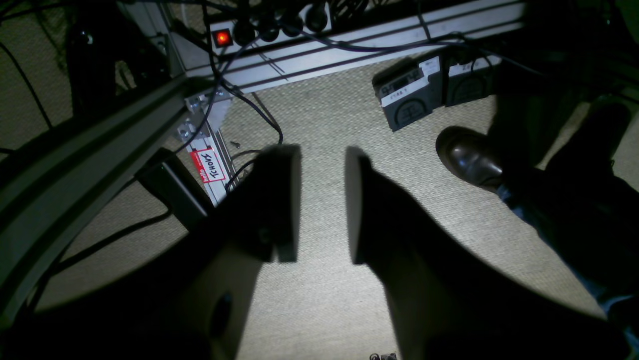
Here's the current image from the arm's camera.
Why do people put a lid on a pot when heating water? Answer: The lid traps heat and steam, so the water boils sooner.
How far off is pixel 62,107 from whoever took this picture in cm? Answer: about 64.8 cm
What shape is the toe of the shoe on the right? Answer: The toe is rounded.
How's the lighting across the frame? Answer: Bright in the middle, dark at the edges.
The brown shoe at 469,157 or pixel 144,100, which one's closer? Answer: pixel 144,100
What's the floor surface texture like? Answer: It has a fine, woven-looking texture like carpet.
